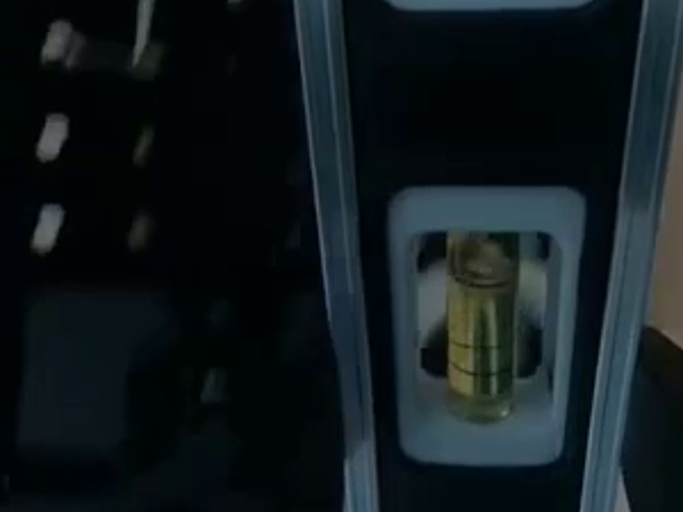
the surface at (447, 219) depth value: 82 millimetres.
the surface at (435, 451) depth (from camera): 97 millimetres.
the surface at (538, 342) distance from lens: 90 millimetres.
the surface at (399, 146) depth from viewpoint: 78 millimetres.
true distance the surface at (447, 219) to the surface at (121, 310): 220 millimetres.
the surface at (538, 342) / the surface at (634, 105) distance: 33 millimetres.
